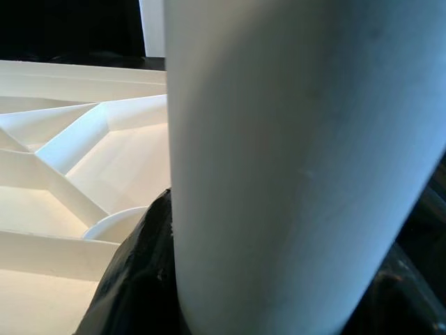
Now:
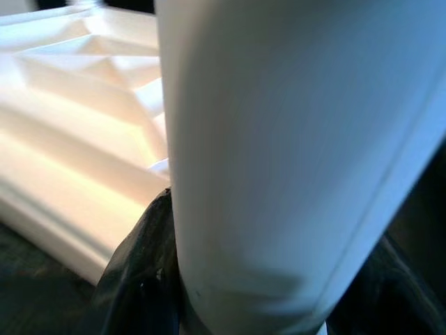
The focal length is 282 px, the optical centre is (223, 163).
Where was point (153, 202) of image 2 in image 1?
on the gripper
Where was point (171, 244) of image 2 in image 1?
on the gripper
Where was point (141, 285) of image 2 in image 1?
on the gripper
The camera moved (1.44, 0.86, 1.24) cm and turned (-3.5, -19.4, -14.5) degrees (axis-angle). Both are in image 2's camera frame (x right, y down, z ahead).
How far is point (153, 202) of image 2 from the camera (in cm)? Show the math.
Match in image 1: it moves with the camera, so can't triangulate
Estimated depth ≈ 7.6 cm
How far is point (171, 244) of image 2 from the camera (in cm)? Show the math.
Match in image 1: it moves with the camera, so can't triangulate
Estimated depth ≈ 6.3 cm
